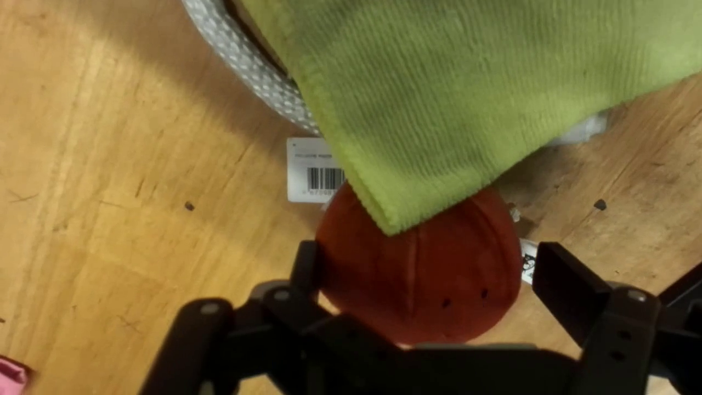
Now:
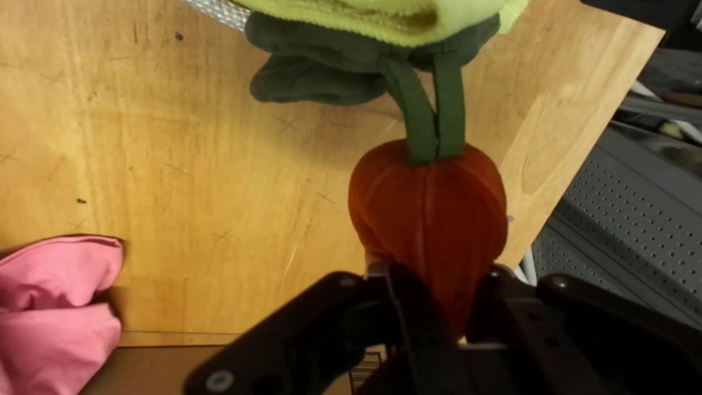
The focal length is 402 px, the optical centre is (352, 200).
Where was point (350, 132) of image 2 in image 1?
hidden
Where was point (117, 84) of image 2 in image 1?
[96, 226]
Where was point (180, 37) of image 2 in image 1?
[190, 207]
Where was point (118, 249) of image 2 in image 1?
[20, 383]
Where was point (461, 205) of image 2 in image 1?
moved
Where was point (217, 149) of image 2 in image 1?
hidden
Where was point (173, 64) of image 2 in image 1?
[171, 228]
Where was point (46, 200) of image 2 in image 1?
out of view
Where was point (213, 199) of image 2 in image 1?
hidden
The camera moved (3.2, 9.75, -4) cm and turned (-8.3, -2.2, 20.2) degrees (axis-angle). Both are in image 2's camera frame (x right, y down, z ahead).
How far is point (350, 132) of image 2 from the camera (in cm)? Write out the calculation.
Same point in image 1: hidden, so can't triangulate
Depth by eye ≈ 28.8 cm
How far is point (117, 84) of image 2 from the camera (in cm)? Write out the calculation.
Same point in image 1: (96, 226)
Lens distortion: small
With the camera's turn undone = (96, 226) rotated by (8.3, 2.2, -20.2) degrees = (134, 250)
Shift in y = 250 - 84 = 166 px
Pixels from centre = 250 - 200 = 50 px
Depth = (focal length × move down - pixels from centre × move ahead) / shift = (402 × 9.75 - 50 × (-4)) / 166 = (3919.5 - (-200)) / 166 = 4119.5 / 166 = 24.8 cm
